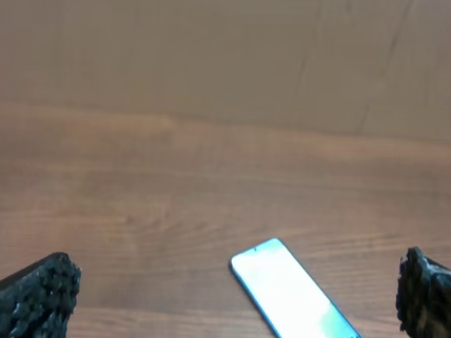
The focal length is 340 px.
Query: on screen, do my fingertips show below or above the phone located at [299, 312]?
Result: above
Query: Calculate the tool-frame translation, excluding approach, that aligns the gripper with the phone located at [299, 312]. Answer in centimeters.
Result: 6.3 cm to the right, 24.6 cm down
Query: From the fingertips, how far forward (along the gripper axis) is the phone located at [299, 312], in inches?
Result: 7.1 in
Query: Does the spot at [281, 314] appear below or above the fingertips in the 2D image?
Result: below
